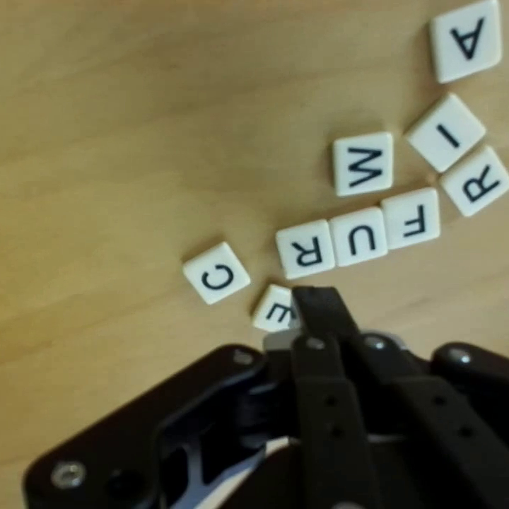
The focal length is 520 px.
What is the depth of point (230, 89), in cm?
15.6
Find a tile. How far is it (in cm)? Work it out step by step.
Position in the image: (216, 274)
Edges: (194, 286), (239, 261)
Size in pixels = sqrt((239 - 194)^2 + (286 - 261)^2) = 51 px
Actual size ≈ 1.9 cm
Distance from the camera = focal length * actual size / size in pixels = 520 * 1.9 / 51 = 19.4 cm
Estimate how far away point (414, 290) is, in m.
0.20
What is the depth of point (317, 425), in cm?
9.1
